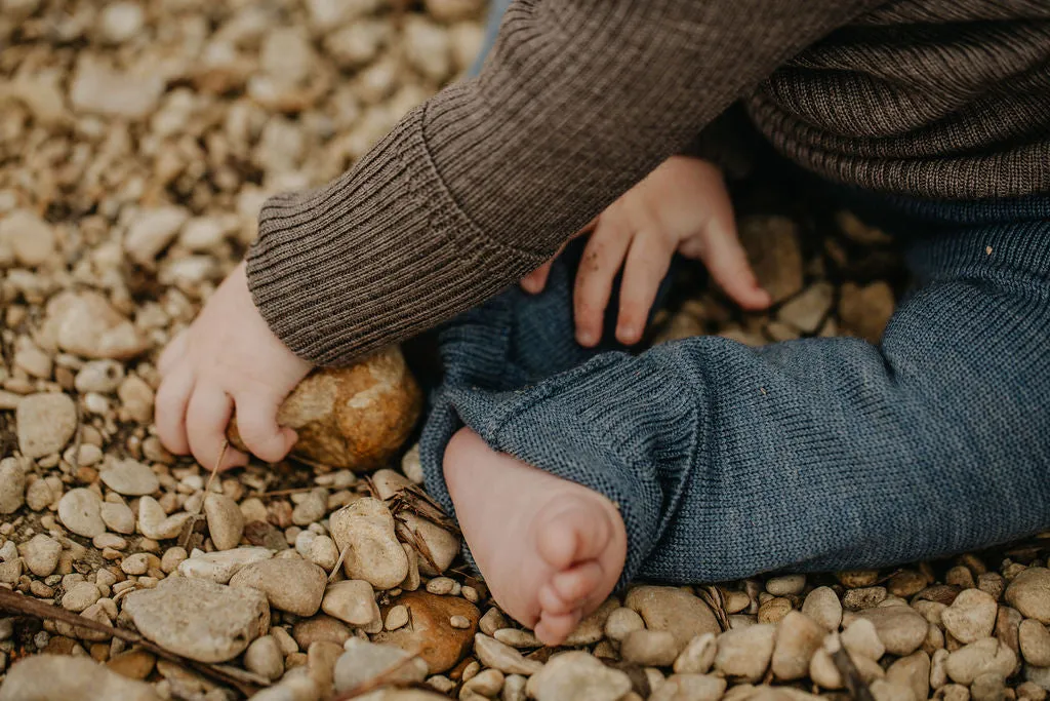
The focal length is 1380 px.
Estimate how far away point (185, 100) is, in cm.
69.0
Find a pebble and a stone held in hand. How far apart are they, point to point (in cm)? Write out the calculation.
Pebble: pixel (199, 617), depth ≈ 45.4 cm
Stone held in hand: pixel (353, 413), depth ≈ 53.7 cm
Offset in the image plane ≈ 7.5 cm
Depth offset = 53.7 - 45.4 = 8.3 cm
Total distance = √(offset in the image plane² + depth offset²) = √(7.5² + 8.3²) = 11.2 cm
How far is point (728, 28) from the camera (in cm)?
43.3
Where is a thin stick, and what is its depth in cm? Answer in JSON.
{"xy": [197, 515], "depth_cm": 52.1}
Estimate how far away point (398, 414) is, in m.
0.546
